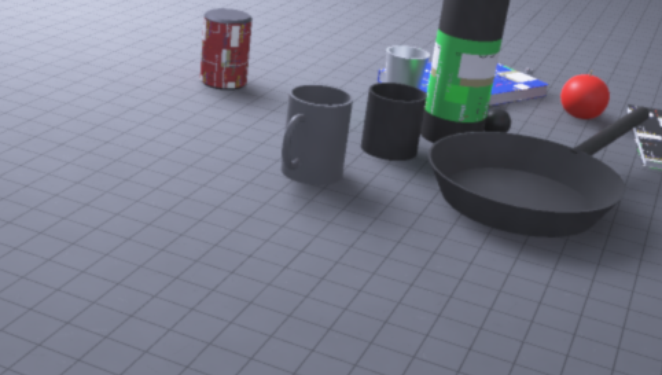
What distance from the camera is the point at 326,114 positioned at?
1158 millimetres

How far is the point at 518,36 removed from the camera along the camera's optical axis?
1.969 metres

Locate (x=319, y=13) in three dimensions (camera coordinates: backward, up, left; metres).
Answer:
(-1.965, 0.355, 0.024)

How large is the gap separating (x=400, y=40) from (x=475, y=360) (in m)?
1.052

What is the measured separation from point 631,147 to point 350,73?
46.3 cm

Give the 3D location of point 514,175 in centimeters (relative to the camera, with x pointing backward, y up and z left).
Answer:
(-129.1, 1.6, -24.2)

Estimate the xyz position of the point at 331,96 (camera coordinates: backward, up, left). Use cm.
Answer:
(-122.5, 11.5, 0.0)

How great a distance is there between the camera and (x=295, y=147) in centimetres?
118.3

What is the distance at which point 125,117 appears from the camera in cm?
132.6

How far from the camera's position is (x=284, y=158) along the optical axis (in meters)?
1.154

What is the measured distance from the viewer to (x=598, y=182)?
1245 mm

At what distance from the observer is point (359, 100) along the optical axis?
1502 mm

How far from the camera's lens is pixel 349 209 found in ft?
3.754

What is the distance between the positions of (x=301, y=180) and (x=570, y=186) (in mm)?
357

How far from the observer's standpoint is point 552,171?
4.248 ft
